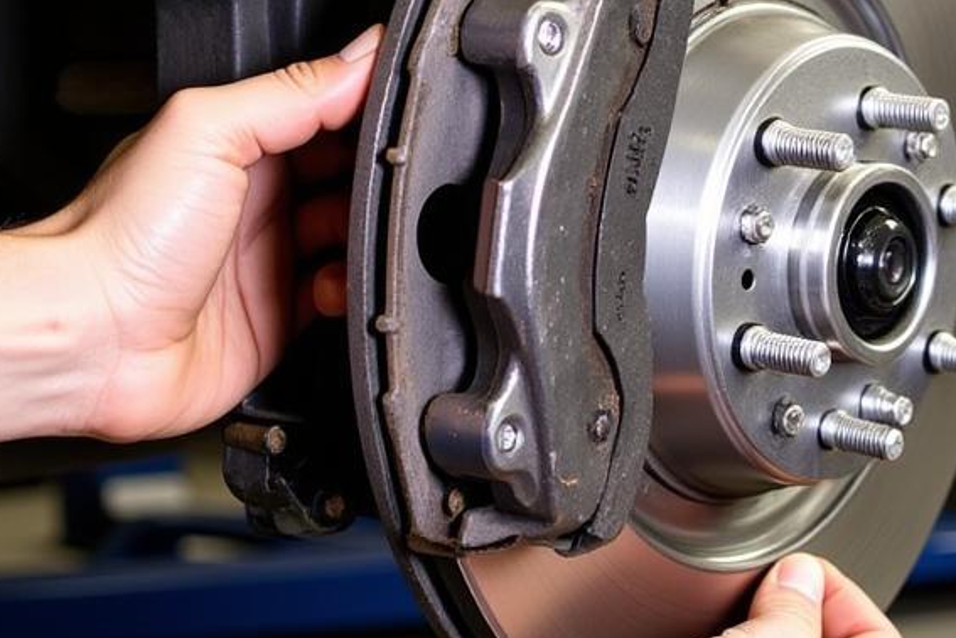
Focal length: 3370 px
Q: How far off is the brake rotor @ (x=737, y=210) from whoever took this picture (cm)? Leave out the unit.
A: 102.5
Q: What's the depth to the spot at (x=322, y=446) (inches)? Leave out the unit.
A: 40.6
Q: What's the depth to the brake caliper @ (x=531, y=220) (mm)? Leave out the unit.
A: 923
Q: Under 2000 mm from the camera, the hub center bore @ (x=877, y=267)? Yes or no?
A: yes
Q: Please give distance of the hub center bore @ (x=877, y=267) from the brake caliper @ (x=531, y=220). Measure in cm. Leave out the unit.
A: 15.9
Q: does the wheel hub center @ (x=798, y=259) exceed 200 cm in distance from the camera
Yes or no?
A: no
